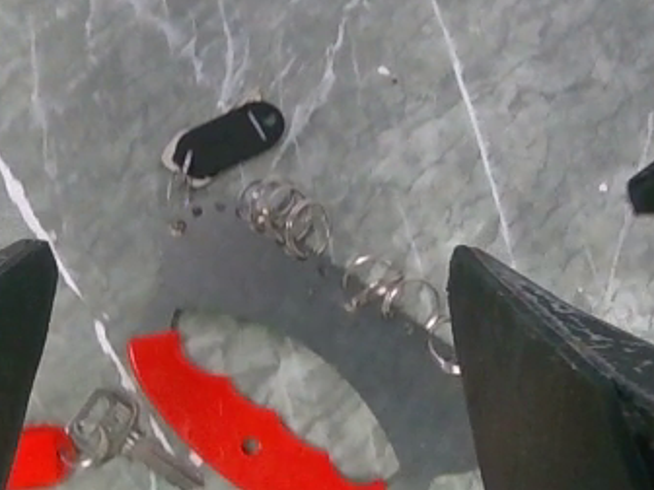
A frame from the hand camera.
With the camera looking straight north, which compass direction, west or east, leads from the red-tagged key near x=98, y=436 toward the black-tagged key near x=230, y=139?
east
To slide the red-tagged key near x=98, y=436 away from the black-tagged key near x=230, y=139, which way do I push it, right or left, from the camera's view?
left
